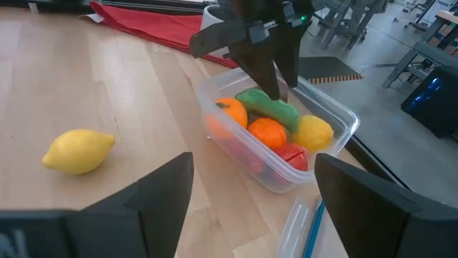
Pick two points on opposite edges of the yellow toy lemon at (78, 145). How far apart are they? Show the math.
Actual size ≈ 4.4 cm
Edge pixels: (72, 174), (83, 129)
Apparent size = √((83 − 72)² + (174 − 129)²) = 46 px
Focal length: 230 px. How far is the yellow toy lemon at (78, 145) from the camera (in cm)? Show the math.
Distance from the camera = focal length × actual size ÷ apparent size = 230 × 4.4 ÷ 46 = 22.0 cm
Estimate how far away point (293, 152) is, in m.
0.275
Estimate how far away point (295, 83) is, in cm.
30.3
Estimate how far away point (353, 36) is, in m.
3.291
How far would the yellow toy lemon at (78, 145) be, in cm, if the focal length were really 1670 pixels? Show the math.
Distance from the camera = focal length × actual size ÷ apparent size = 1670 × 4.4 ÷ 46 = 159.7 cm
